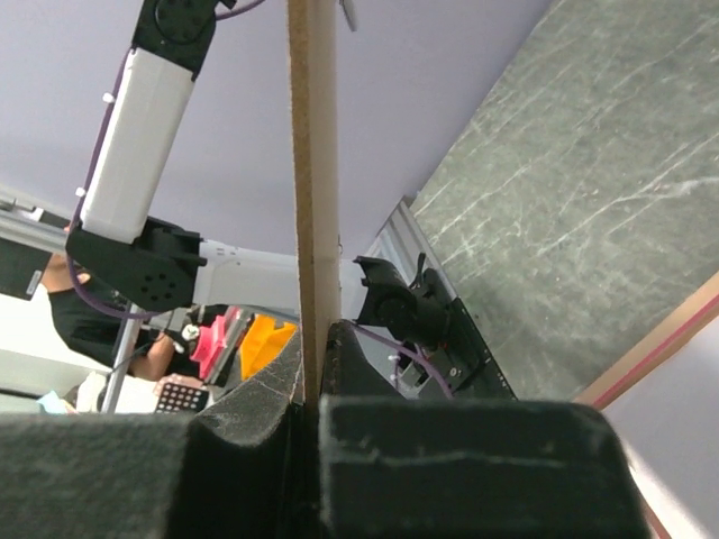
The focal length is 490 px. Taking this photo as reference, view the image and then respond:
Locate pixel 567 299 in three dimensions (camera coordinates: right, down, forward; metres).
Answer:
(0.219, 0.031, 0.518)

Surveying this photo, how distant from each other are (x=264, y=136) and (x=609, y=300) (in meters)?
0.55

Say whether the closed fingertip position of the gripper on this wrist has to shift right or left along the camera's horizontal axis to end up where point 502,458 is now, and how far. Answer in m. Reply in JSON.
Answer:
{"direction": "right", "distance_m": 0.019}

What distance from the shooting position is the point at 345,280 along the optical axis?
58.1 cm

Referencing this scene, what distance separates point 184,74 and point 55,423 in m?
0.44

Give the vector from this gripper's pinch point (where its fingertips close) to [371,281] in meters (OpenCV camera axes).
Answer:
(0.023, -0.004, 0.433)

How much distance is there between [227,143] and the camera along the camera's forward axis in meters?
0.76

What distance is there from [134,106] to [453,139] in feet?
1.81

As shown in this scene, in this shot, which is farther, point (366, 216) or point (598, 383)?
point (366, 216)

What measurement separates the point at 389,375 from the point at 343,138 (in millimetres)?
386

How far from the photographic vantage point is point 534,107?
0.67m

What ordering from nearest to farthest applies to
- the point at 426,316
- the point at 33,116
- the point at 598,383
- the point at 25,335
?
1. the point at 598,383
2. the point at 426,316
3. the point at 33,116
4. the point at 25,335

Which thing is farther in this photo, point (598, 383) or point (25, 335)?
point (25, 335)

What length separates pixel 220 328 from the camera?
168.3cm

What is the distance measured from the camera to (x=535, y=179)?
2.032 feet

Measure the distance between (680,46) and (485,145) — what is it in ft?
0.90

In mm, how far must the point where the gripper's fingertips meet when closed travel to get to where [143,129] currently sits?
361

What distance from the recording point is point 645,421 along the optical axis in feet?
1.35

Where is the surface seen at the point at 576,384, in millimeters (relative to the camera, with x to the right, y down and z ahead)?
(211, 112, 477)

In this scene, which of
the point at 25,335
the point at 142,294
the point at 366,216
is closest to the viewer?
the point at 142,294

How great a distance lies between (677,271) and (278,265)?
1.280ft

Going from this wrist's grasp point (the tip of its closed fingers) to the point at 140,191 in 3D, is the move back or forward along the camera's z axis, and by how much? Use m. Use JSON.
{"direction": "forward", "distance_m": 0.304}

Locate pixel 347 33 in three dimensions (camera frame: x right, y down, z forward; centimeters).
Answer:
(-1.7, -34.4, 70.4)

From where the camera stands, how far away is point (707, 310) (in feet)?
1.28

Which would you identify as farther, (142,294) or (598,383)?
(142,294)

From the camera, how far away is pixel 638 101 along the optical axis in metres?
0.52

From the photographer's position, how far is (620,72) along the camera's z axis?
55.7 centimetres
